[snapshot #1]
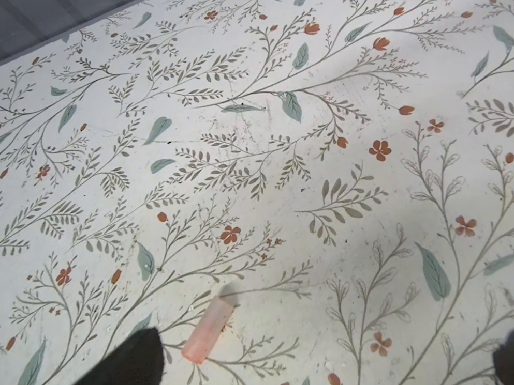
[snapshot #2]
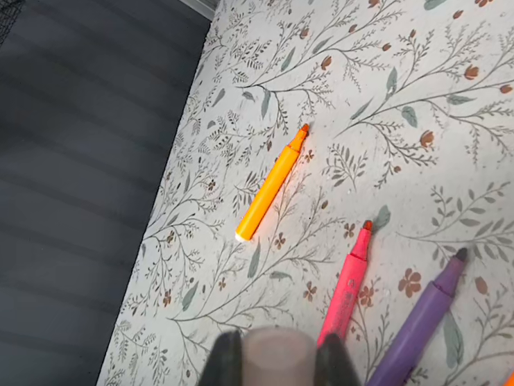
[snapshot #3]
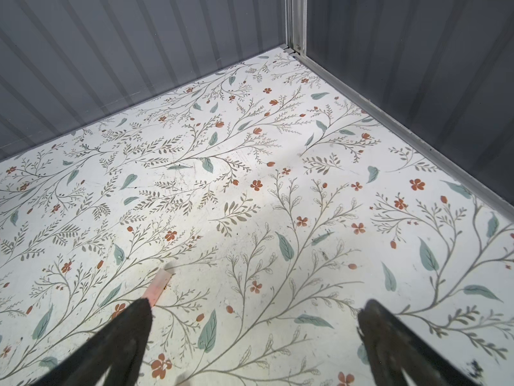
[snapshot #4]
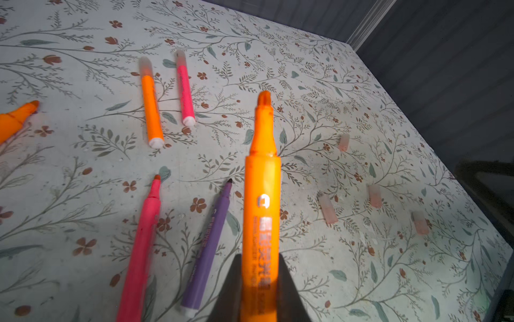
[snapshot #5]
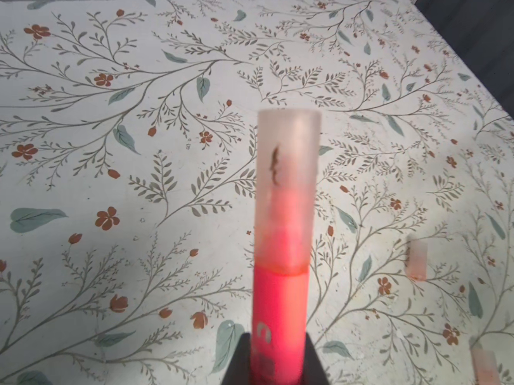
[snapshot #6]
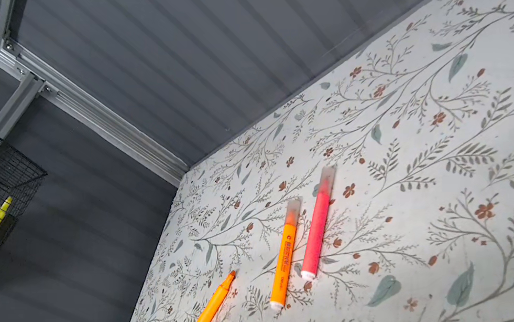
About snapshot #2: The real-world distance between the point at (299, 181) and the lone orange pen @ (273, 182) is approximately 2.7 cm.
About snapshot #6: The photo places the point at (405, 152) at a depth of 37.1 cm.
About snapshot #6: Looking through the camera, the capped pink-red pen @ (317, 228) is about 38.8 cm away.
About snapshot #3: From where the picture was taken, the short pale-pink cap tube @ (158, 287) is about 23.4 cm away.
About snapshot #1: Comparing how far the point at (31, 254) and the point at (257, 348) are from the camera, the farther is the point at (31, 254).
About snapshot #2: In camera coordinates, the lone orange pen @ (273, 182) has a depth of 44.8 cm.
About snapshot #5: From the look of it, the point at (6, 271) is 17.9 cm from the camera.
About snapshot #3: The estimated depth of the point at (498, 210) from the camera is 23.1 cm.
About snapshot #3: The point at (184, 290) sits 23.8 cm from the camera.
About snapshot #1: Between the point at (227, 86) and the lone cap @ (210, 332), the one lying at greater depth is the point at (227, 86).
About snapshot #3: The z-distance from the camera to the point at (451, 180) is 25.6 cm.
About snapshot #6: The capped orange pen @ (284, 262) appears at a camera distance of 39.9 cm.
